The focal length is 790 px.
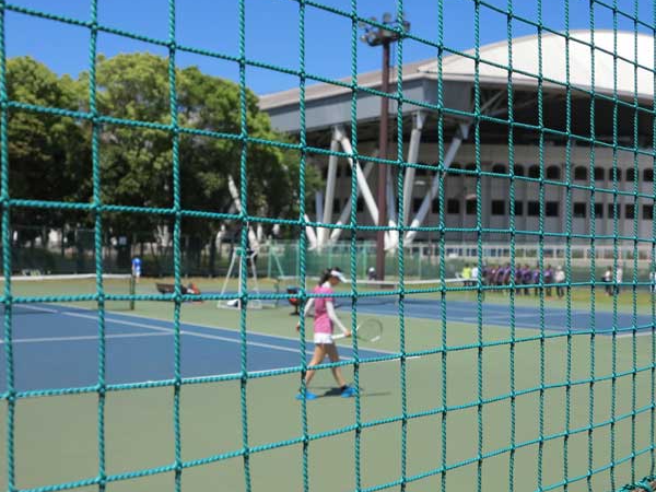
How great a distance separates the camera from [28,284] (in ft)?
94.6

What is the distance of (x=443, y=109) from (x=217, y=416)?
510 cm

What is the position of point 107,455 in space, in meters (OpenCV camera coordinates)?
(-1.67, 1.58, 5.85)

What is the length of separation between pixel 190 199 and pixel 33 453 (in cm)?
2833

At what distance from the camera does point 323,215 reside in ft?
163

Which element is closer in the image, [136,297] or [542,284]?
[136,297]

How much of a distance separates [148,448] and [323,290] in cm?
351

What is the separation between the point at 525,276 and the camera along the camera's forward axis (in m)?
31.7

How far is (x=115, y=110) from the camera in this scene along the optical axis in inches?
1223

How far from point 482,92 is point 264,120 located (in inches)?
520

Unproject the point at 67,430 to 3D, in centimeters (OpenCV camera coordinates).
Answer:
(-227, 161, 674)

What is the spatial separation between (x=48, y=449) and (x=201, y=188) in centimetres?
2802

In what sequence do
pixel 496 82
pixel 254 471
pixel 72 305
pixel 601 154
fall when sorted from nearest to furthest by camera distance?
pixel 254 471
pixel 72 305
pixel 496 82
pixel 601 154

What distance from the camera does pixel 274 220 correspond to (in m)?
2.70

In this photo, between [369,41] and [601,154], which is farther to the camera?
[601,154]

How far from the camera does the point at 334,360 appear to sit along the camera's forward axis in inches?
361

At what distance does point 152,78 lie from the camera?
31518 millimetres

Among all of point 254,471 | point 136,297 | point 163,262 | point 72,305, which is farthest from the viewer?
point 163,262

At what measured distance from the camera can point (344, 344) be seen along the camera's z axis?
14.1m

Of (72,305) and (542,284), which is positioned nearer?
(542,284)

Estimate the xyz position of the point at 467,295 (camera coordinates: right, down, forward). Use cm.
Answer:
(566, 203, 3227)

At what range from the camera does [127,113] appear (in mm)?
30787

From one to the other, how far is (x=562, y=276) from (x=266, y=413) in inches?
1074
